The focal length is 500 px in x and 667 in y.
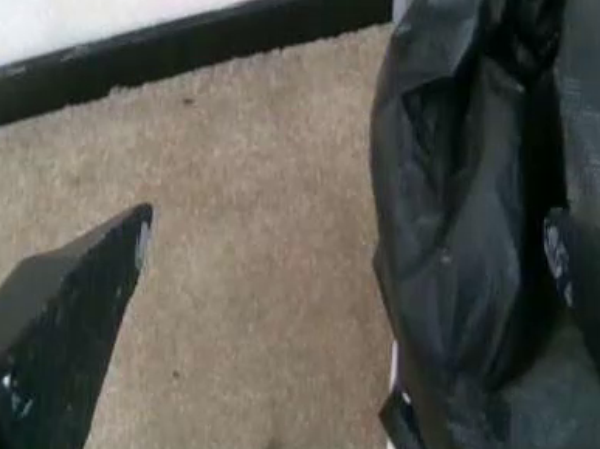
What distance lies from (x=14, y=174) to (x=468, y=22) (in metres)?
0.47

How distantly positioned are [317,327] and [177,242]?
14.1 cm

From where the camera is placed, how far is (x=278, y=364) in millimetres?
413

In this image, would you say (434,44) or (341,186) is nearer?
(434,44)

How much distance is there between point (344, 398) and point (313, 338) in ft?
0.15

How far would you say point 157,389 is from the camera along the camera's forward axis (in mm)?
410

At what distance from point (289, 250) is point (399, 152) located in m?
0.30

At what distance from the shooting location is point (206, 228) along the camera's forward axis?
46.3 cm

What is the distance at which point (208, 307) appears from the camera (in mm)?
434

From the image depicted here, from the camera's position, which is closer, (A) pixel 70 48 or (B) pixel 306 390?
(B) pixel 306 390

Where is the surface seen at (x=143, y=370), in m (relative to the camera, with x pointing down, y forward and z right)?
(0.091, 0.416, -0.128)

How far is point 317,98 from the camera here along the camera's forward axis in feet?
1.68

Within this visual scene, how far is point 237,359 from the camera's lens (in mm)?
416

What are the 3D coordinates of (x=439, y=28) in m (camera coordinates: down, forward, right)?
(-0.048, 0.164, 0.046)

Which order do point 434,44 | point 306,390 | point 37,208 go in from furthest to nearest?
point 37,208 > point 306,390 > point 434,44

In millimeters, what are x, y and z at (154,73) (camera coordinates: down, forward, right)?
(-117, 522, -150)

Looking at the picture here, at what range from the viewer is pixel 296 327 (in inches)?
16.67

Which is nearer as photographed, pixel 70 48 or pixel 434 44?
pixel 434 44

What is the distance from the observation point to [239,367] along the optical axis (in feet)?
1.36

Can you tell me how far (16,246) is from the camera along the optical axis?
0.47 metres

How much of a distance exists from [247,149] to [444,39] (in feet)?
1.13

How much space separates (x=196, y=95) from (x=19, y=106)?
6.92 inches

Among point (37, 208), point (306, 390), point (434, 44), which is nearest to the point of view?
point (434, 44)
